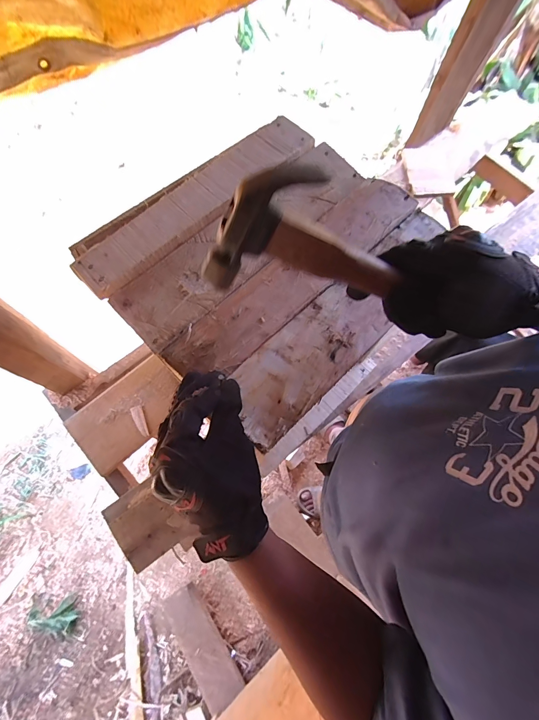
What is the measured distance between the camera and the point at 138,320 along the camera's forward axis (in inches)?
15.42

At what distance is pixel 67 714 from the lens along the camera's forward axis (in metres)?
1.076

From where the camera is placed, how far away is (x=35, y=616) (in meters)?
1.241

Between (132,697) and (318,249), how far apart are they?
1600 mm

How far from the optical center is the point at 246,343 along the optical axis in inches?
14.81

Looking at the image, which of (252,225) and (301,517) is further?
(301,517)

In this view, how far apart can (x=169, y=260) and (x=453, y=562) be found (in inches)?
16.69

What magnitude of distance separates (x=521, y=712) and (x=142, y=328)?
0.420 m

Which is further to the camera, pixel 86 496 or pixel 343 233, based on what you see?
pixel 86 496

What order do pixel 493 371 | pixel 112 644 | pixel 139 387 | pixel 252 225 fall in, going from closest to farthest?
1. pixel 252 225
2. pixel 493 371
3. pixel 139 387
4. pixel 112 644

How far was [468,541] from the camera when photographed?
0.687 ft

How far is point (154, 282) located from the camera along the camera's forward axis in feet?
1.337

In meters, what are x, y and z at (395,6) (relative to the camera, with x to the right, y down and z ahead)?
(0.284, -0.795, 0.720)

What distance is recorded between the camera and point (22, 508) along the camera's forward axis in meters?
1.533

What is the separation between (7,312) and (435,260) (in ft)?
2.229

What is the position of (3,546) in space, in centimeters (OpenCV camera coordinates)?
(-115.9, 81.4, 139.8)

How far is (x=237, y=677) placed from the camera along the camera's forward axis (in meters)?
1.068

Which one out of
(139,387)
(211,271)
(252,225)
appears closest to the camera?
(252,225)

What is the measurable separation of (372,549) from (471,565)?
171 mm

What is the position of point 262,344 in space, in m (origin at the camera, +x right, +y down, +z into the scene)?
(-0.008, -0.018, 0.373)

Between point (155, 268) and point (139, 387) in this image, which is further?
point (139, 387)

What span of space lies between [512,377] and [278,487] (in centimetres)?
117.0

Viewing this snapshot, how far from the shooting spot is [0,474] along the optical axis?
1626 millimetres
